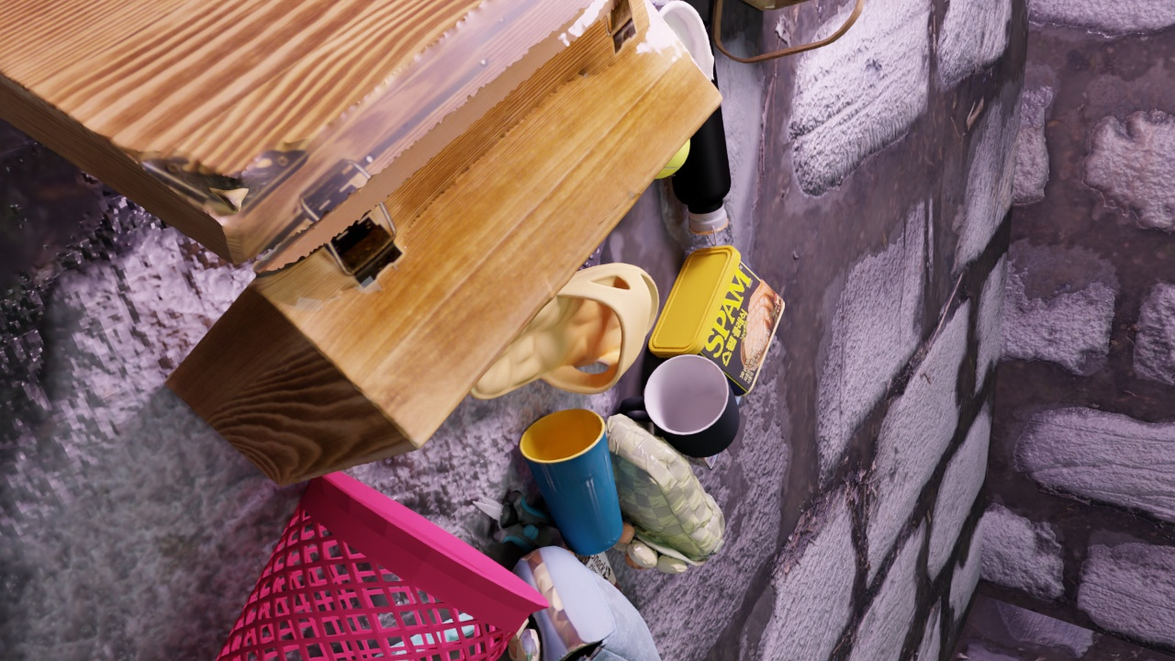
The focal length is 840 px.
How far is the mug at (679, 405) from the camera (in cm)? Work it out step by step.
Opposite edges: (650, 375), (737, 434)
Physical size across the line of sight ≈ 10.8 cm
Apparent size = √((737 − 650)² + (434 − 375)²) = 105 px
Depth = focal length × physical size / apparent size = 840 × 10.8 / 105 = 86.4 cm
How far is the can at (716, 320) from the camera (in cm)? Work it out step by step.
Opposite edges: (726, 244), (670, 357)
Physical size across the line of sight ≈ 13.8 cm
Apparent size = √((726 − 670)² + (357 − 244)²) = 126 px
Depth = focal length × physical size / apparent size = 840 × 13.8 / 126 = 92.0 cm
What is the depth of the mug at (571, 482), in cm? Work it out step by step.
Opposite edges: (558, 411), (585, 556)
Physical size across the line of sight ≈ 13.6 cm
Apparent size = √((585 − 558)² + (556 − 411)²) = 147 px
Depth = focal length × physical size / apparent size = 840 × 13.6 / 147 = 77.7 cm
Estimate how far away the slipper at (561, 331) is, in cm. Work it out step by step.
Opposite edges: (611, 263), (493, 398)
Physical size across the line of sight ≈ 15.7 cm
Apparent size = √((611 − 493)² + (398 − 263)²) = 179 px
Depth = focal length × physical size / apparent size = 840 × 15.7 / 179 = 73.7 cm
